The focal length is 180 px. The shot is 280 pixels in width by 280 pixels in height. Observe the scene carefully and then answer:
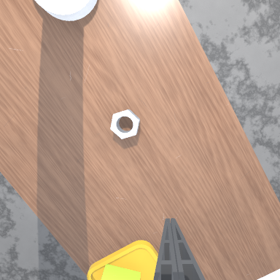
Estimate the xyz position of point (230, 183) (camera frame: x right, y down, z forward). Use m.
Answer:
(0.153, 0.074, 0.285)

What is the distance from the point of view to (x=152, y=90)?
0.871 feet

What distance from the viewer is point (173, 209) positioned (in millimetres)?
301

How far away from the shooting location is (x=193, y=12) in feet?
0.791

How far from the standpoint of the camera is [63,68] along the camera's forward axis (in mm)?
270

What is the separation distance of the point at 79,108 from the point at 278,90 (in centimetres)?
30.7

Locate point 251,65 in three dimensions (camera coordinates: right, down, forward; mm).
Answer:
(166, -111, 248)

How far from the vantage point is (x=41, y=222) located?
0.324m

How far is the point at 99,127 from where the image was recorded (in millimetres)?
283

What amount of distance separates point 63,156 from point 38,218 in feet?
0.410

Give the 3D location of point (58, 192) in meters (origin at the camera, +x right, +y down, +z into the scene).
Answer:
(-0.136, 0.090, 0.310)

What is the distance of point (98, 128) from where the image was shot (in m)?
0.284

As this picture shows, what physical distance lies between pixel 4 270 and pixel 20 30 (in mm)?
413

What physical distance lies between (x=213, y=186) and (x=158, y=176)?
97mm

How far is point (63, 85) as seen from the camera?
27.5 cm

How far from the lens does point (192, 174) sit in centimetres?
28.7

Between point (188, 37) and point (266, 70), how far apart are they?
0.417 feet
